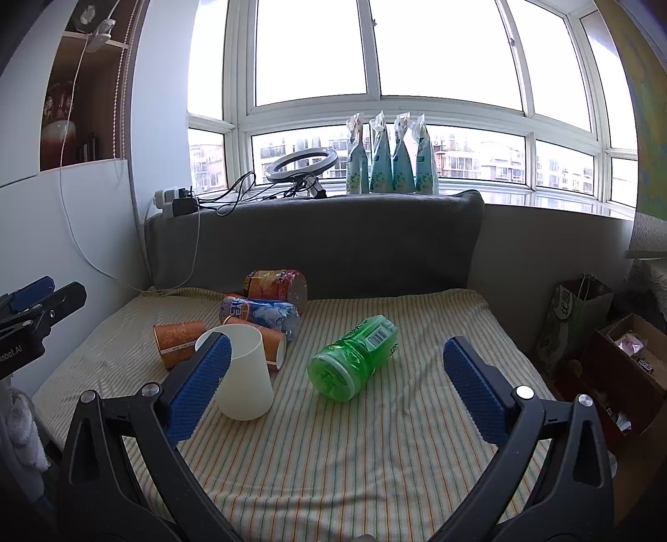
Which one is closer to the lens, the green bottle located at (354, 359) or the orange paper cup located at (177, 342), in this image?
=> Should be the green bottle.
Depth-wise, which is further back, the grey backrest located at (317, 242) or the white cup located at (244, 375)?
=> The grey backrest is further.
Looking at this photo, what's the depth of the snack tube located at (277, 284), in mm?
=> I'd say 414 mm.
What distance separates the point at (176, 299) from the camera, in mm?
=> I'd say 517 mm.
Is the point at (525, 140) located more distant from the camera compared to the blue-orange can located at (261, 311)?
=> Yes.
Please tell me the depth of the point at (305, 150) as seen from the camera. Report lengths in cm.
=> Looks like 88 cm.
